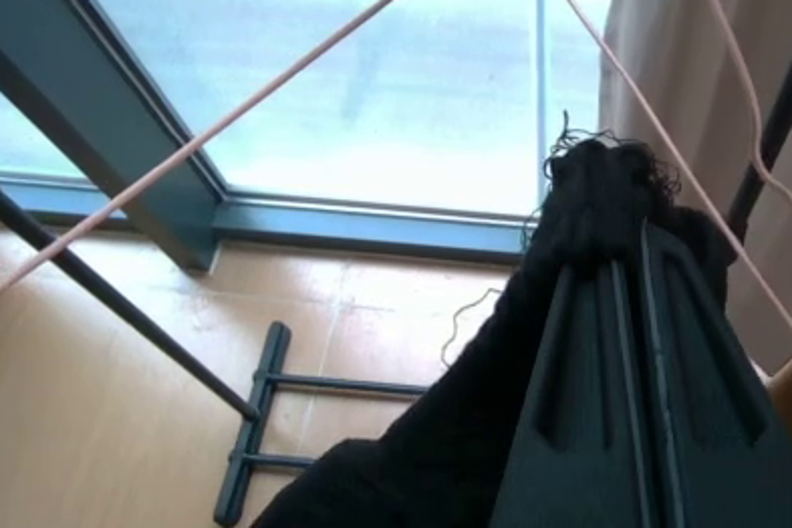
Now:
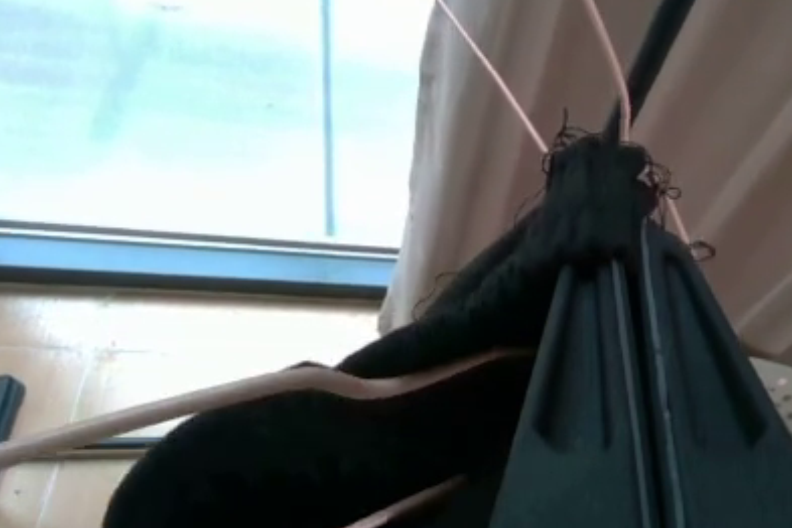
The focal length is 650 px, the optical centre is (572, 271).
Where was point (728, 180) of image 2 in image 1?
out of view
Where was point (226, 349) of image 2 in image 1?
[440, 310]
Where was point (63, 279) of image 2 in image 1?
[319, 243]
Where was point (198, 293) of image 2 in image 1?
[419, 258]
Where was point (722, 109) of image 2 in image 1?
out of view
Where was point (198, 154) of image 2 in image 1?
[420, 136]
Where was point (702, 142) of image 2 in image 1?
out of view
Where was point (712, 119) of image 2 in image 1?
out of view
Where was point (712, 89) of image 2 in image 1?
out of view
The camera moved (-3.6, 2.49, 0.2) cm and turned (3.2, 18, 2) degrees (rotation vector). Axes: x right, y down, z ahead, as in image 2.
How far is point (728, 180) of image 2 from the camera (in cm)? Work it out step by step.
In image 1: out of view, so can't triangulate
Estimated depth ≈ 83.3 cm
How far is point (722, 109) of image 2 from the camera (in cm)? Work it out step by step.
In image 1: out of view, so can't triangulate
Estimated depth ≈ 75.0 cm
